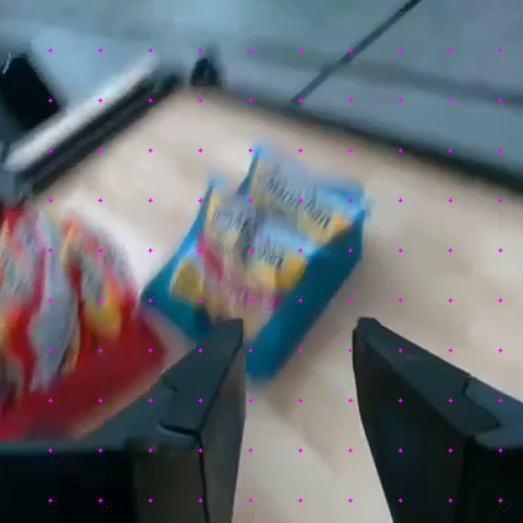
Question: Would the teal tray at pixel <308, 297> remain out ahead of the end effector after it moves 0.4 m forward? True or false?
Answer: false

